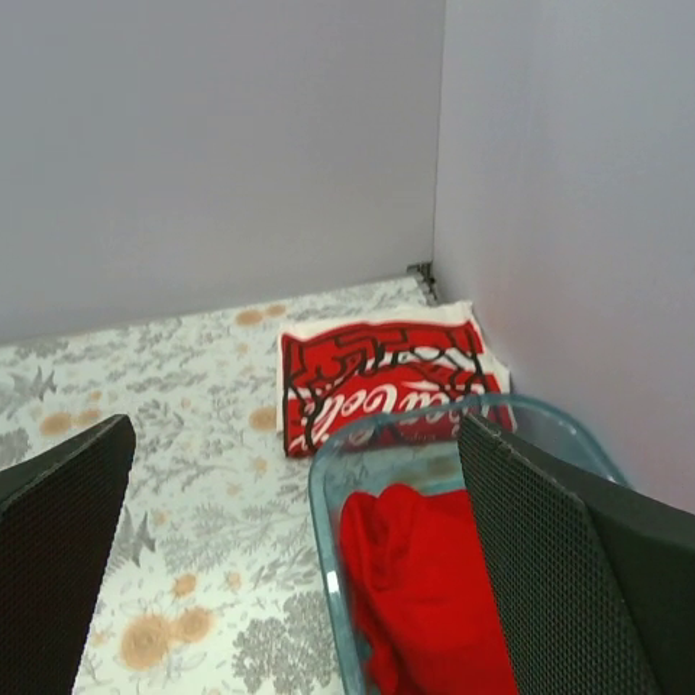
gripper has to go right for the cloth near x=423, y=607?
A) No B) Yes
=> B)
if the hand moves 0.79 inches straight ahead, does it still fall short of the cloth near x=423, y=607
A) No B) Yes
=> B)
